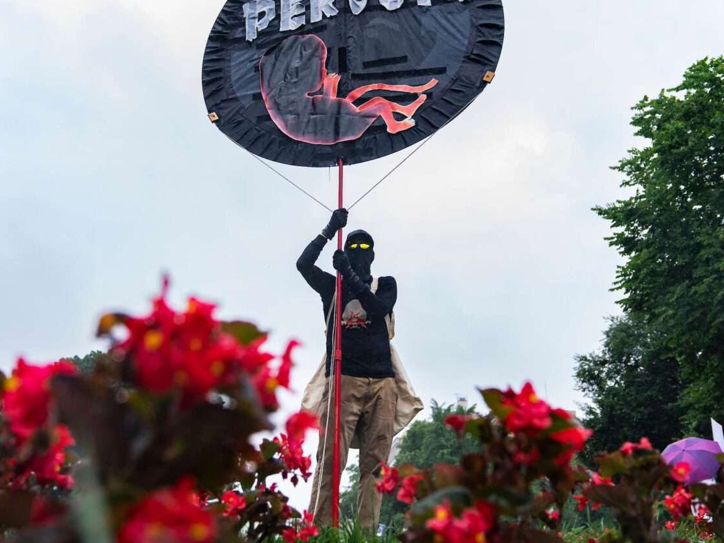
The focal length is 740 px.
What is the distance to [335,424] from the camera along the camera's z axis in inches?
181

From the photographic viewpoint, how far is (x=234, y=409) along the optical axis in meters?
1.25

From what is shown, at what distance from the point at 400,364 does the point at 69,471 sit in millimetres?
3012

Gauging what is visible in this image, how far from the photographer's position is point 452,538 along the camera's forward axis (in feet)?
5.53

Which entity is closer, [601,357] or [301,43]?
[301,43]

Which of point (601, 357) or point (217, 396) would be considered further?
point (601, 357)

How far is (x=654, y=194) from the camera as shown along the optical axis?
51.5 ft

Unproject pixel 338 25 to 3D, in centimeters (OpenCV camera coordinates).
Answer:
(-19, -196, 583)

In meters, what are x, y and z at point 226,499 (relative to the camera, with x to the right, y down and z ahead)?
(-0.53, 0.88, 2.89)

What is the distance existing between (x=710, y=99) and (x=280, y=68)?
12.7m

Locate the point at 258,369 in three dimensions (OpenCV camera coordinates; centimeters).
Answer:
(-19, 18, 139)

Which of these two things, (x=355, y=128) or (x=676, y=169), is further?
(x=676, y=169)

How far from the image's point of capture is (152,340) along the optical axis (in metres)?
1.21

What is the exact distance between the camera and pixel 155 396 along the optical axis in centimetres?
120

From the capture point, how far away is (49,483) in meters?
2.19

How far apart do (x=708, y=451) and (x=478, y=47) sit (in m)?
4.93

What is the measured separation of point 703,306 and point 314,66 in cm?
1143

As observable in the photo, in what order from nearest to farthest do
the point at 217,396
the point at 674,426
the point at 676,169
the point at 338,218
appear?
the point at 217,396 → the point at 338,218 → the point at 676,169 → the point at 674,426

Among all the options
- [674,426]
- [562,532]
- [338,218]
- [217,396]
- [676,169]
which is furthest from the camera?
[674,426]

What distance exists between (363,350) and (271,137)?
5.82 ft

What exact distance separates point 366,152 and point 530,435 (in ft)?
11.9

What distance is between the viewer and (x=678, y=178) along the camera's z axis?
50.4ft

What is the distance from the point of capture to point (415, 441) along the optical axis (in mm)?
41400
